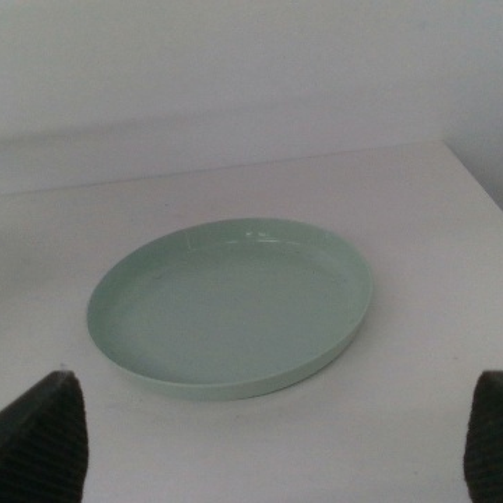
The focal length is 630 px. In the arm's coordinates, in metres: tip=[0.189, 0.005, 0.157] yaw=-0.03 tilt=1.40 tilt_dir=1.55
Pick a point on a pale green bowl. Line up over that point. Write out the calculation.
Pale green bowl: at (232, 306)
Where the gripper would land: below the image
Gap right in the image ≈ -0.028 m
Gap up in the image ≈ 0.263 m
Image right, in the arm's axes = (cos(yaw), sin(yaw)) = (cos(-0.03), sin(-0.03)) = (1.000, -0.030)
Image up, in the arm's axes = (-sin(yaw), cos(yaw)) = (0.030, 1.000)
Move = gap right × image right + gap up × image up = -0.028 × (1.000, -0.030) + 0.263 × (0.030, 1.000) = (-0.020, 0.264) m
Target = tip + move = (0.189, 0.005) + (-0.020, 0.264) = (0.169, 0.269) m
Distance to move = √((-0.020)² + 0.264²) = 0.265 m
Lined up to begin with (within 0.02 m)? 0.265 ≥ 0.02, so no
